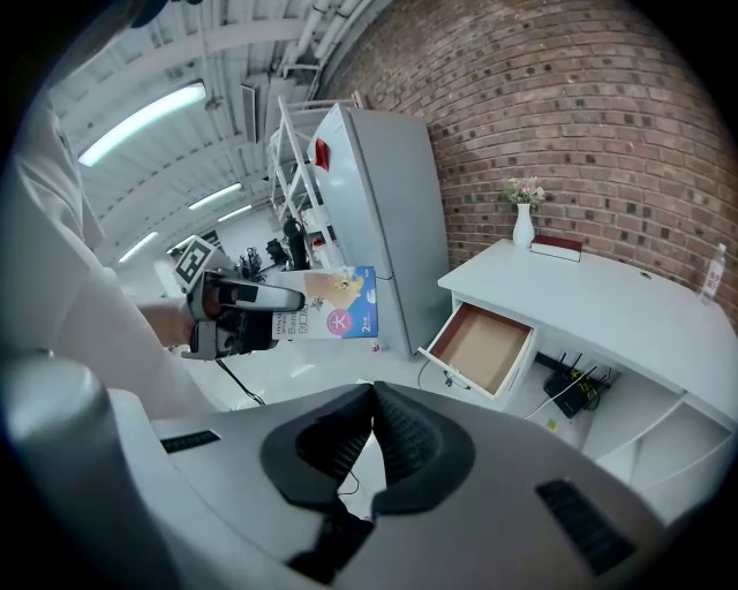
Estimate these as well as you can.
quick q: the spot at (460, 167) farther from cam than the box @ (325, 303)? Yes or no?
yes
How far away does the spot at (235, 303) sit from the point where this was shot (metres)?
0.18 metres
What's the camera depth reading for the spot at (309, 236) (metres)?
1.96 metres
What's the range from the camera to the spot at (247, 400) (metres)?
1.31 metres
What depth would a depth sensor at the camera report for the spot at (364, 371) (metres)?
1.34 metres
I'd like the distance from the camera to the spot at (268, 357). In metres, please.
1.79 metres
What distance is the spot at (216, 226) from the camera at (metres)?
4.07 metres
